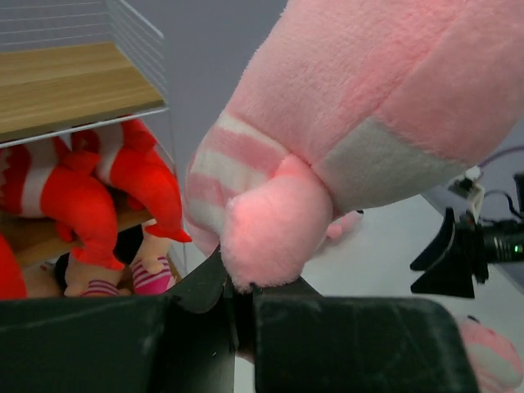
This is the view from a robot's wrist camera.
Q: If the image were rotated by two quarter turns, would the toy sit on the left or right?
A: left
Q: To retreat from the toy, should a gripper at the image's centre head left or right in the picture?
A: left
